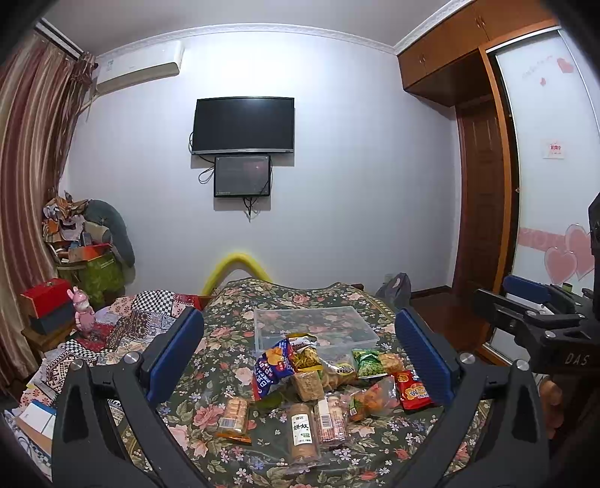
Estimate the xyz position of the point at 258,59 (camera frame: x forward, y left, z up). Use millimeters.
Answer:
(1404, 338, 1473)

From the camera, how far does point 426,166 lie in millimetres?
1855

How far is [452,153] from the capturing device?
190.0 centimetres

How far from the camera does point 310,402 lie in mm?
313

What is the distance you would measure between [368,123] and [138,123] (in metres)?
1.890

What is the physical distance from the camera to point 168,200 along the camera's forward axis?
1482 millimetres

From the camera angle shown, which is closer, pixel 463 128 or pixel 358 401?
pixel 358 401

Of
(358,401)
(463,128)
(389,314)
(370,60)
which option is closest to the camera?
(358,401)

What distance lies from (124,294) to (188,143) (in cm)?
133.9

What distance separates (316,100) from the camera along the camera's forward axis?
1567 millimetres

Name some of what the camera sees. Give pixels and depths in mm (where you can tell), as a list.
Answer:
- clear bin (313, 327)
- bed (233, 338): 519 mm

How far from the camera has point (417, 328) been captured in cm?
9.2

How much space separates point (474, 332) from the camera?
1.385 m

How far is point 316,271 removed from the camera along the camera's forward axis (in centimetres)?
181.6

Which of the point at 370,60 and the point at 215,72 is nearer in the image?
the point at 215,72

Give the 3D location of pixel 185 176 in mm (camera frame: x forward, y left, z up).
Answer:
(1483, 841, 476)

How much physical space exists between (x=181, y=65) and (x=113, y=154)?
918 millimetres

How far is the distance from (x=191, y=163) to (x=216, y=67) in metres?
0.832
